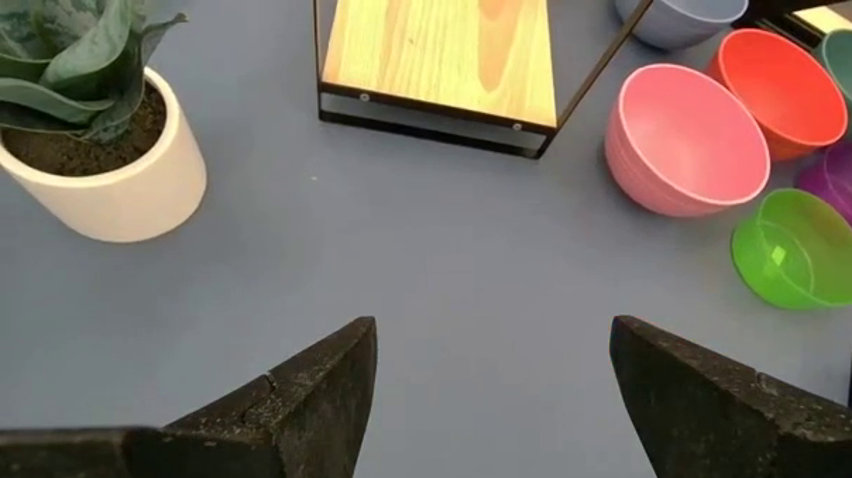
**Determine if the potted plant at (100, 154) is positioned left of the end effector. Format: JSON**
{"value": true}

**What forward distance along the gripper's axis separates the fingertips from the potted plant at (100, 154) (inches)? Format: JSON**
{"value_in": 6.4}

